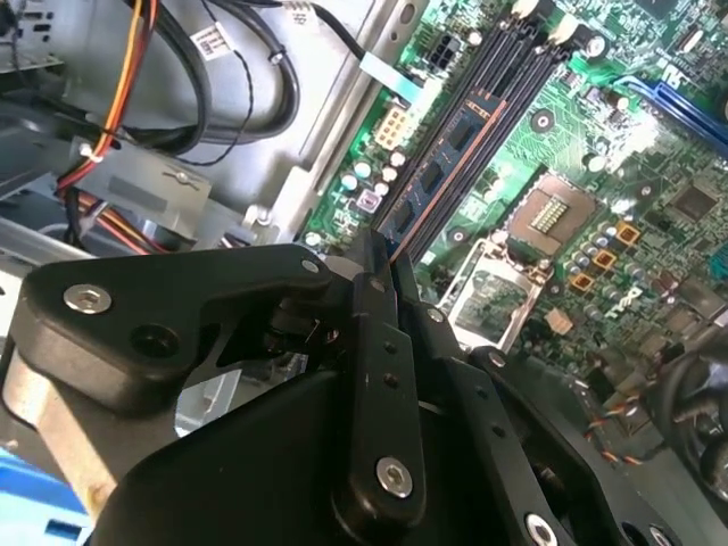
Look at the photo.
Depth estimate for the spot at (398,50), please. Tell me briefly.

About 22.2 cm from the camera.

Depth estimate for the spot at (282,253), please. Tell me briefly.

About 10.9 cm from the camera.

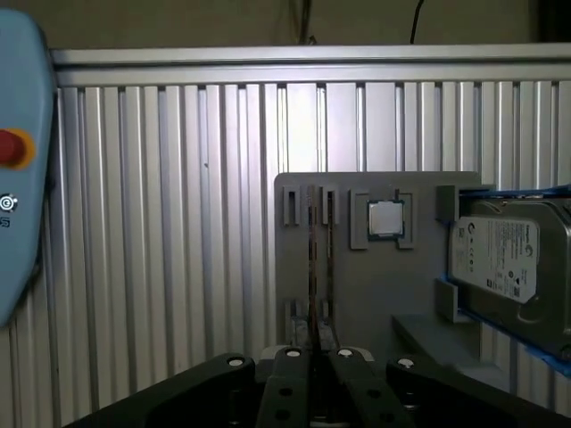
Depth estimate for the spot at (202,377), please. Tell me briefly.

About 9.4 cm from the camera.

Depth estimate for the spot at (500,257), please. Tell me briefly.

About 26.6 cm from the camera.

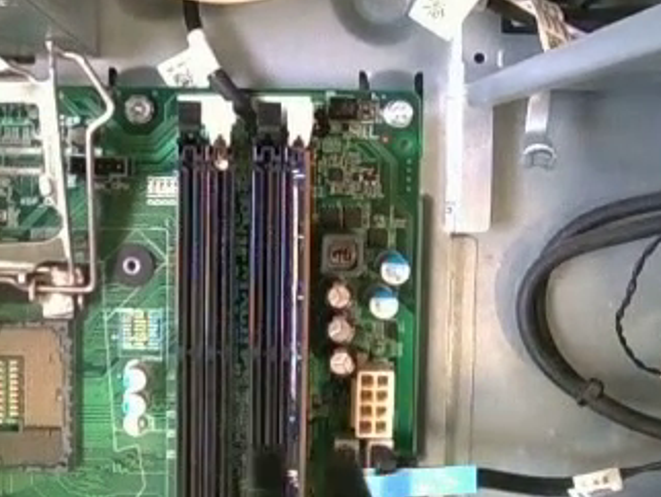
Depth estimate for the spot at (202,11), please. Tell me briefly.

About 22.9 cm from the camera.

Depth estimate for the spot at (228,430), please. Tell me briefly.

About 22.6 cm from the camera.

